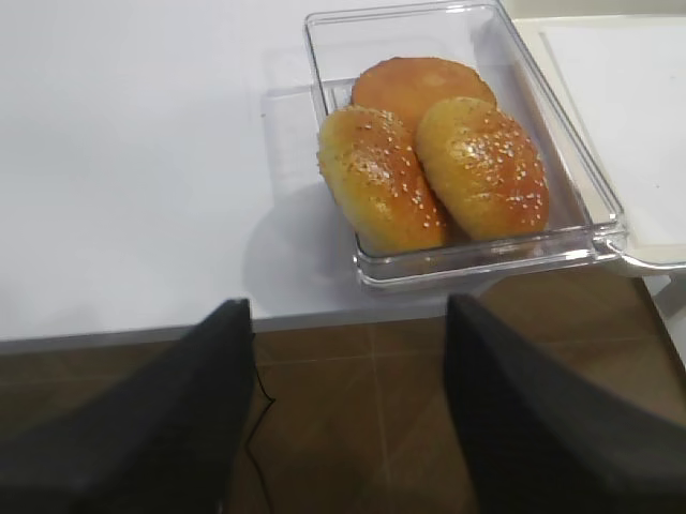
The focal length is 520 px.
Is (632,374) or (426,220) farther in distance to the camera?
(632,374)

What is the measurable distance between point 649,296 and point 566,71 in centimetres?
95.5

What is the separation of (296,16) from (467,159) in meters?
0.26

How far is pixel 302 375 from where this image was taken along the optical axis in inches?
42.24

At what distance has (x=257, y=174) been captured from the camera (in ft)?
1.15

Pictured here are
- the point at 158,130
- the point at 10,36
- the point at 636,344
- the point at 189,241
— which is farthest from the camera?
the point at 636,344

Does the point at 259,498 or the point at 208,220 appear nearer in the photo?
the point at 208,220

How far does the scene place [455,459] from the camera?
97.6 cm

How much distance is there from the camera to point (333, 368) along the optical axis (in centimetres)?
107.9

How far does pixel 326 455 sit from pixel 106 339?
2.567ft

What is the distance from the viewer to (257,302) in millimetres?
303

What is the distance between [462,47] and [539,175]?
0.19 meters

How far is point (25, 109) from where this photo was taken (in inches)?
15.08

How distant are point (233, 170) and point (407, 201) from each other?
0.475 ft

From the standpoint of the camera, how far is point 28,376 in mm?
1082

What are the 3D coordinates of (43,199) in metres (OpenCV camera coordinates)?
(-0.192, -0.021, 0.337)

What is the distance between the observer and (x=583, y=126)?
374 mm

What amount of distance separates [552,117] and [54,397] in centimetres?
108.3

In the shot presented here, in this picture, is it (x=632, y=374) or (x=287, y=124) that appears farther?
(x=632, y=374)

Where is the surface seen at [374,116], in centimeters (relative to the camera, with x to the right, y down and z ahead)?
(1.6, -6.1, 27.5)

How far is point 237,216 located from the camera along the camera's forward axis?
32.9cm

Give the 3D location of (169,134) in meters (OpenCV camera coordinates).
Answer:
(-0.122, -0.069, 0.370)

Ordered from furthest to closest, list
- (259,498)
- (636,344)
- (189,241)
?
(636,344)
(259,498)
(189,241)
